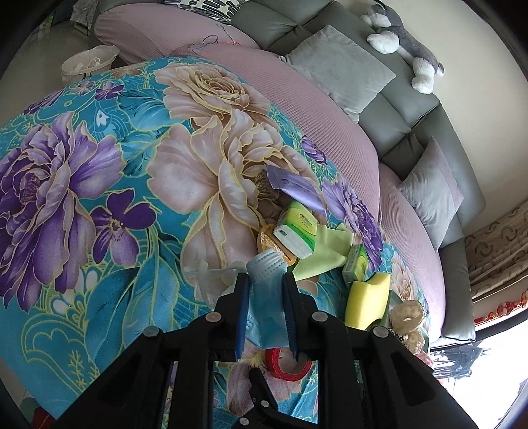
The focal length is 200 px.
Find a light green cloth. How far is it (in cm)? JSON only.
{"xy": [332, 243], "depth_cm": 29.3}
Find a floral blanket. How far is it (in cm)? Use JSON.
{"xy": [132, 176], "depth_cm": 17.1}
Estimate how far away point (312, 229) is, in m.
0.23
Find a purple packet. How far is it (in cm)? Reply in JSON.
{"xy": [292, 183], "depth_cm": 24.0}
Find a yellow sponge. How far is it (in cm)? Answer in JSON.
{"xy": [369, 297], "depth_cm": 22.4}
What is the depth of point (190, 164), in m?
0.21
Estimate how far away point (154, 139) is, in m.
0.20
